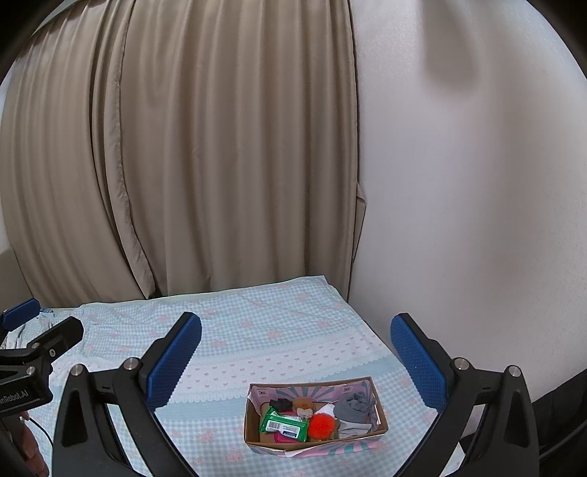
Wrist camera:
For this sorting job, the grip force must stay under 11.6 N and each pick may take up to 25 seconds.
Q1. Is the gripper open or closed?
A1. Open

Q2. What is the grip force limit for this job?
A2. 11.6 N

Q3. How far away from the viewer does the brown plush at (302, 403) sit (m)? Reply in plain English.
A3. 0.464 m, roughly.

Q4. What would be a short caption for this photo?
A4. Open box of items on a bed

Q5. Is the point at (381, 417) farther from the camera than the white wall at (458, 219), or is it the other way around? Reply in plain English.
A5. That's the white wall.

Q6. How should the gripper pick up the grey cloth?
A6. Pinch a fold and lift gently

